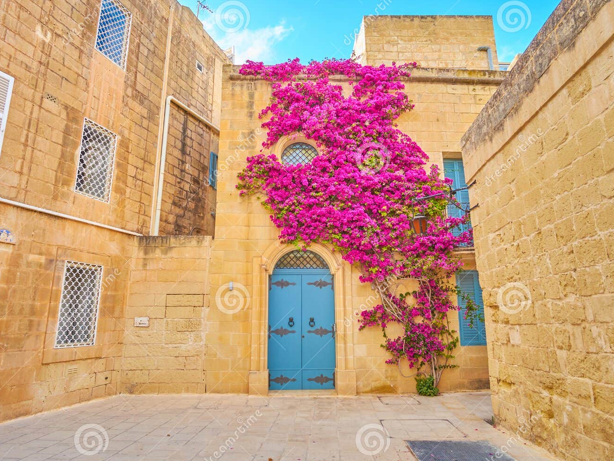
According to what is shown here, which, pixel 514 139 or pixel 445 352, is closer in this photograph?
pixel 514 139

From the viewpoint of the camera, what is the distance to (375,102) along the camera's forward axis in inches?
311

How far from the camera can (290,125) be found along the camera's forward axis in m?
7.71

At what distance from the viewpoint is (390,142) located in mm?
7685

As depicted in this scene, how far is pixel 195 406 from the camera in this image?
588 cm

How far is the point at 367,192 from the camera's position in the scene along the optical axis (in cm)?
733

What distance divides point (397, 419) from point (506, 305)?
7.16 ft

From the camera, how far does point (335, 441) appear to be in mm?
4168

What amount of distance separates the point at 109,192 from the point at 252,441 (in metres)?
5.35

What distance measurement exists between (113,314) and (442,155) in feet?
24.2

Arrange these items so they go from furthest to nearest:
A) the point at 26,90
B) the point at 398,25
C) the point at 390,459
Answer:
the point at 398,25 > the point at 26,90 > the point at 390,459

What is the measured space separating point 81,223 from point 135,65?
12.3ft

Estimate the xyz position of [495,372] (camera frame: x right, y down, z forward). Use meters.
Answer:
(2.40, 1.81, 4.66)

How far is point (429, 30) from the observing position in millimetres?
9746

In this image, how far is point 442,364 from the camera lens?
689 cm

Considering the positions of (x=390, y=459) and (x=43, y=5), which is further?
(x=43, y=5)

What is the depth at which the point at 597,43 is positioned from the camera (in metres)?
2.94

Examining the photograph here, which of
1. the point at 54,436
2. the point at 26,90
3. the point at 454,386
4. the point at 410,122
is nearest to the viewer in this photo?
the point at 54,436

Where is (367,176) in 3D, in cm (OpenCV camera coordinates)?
(121, -107, 735)

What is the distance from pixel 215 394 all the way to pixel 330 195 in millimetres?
4357

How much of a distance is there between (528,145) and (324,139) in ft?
14.3

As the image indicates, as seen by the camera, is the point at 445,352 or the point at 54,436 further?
the point at 445,352

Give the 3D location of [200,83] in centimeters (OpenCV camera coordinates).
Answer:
(-302, -416, 1050)
